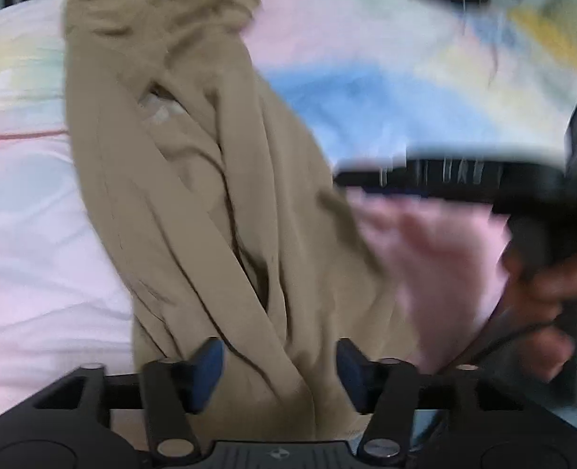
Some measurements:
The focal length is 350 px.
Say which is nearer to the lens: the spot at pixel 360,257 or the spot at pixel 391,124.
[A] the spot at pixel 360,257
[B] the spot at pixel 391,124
A
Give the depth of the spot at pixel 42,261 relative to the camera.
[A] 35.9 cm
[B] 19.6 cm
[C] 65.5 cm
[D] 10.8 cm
B
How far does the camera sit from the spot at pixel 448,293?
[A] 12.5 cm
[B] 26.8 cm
B
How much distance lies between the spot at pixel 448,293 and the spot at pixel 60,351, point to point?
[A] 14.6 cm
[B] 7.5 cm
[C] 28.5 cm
C
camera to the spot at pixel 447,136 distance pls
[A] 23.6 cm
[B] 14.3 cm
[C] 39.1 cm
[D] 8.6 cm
C
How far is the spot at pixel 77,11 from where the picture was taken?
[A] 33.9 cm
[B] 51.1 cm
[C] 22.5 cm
A
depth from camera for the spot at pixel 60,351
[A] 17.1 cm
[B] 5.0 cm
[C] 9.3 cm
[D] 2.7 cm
A
